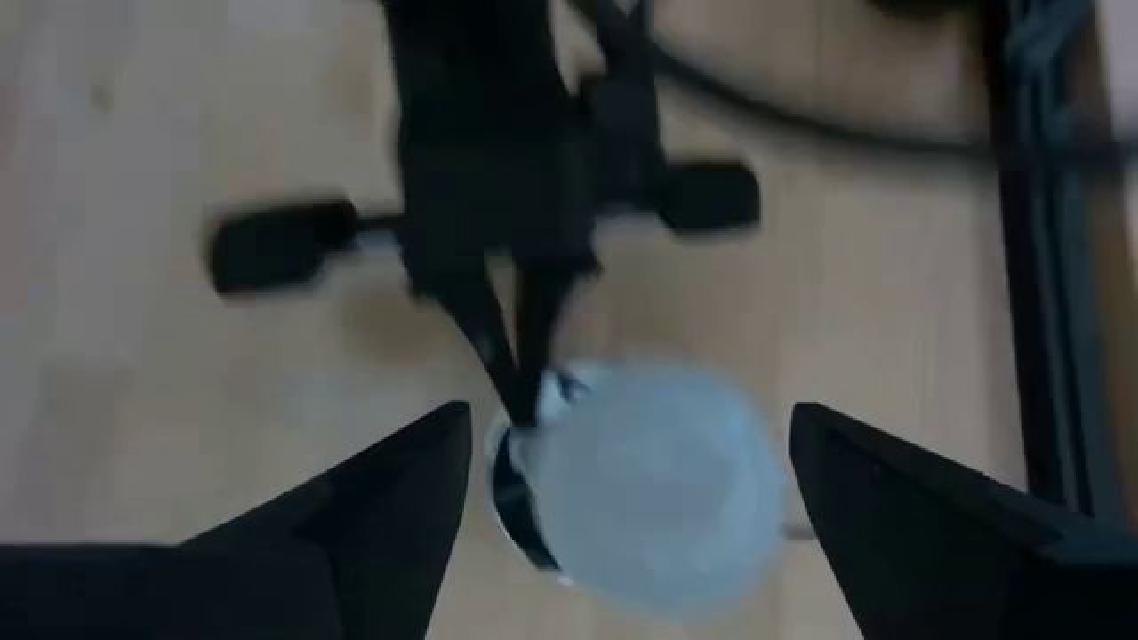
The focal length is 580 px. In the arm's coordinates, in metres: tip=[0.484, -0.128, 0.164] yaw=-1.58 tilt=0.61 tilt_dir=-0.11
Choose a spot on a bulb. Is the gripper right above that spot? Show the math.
Bulb: at (649, 489)
Going straight down, the gripper lands at: (602, 435)
Gap right in the image ≈ 0.012 m
Gap up in the image ≈ -0.014 m
Image right, in the arm's axes = (cos(yaw), sin(yaw)) = (cos(-1.58), sin(-1.58)) = (-0.009, -1.000)
Image up, in the arm's axes = (-sin(yaw), cos(yaw)) = (1.000, -0.009)
Move = gap right × image right + gap up × image up = 0.012 × (-0.009, -1.000) + (-0.014) × (1.000, -0.009) = (-0.014, -0.012) m
Target = tip + move = (0.484, -0.128) + (-0.014, -0.012) = (0.470, -0.140) m
Length of the move = √((-0.014)² + (-0.012)²) = 0.018 m
Lined up (within 0.02 m)? 0.018 < 0.02, so yes
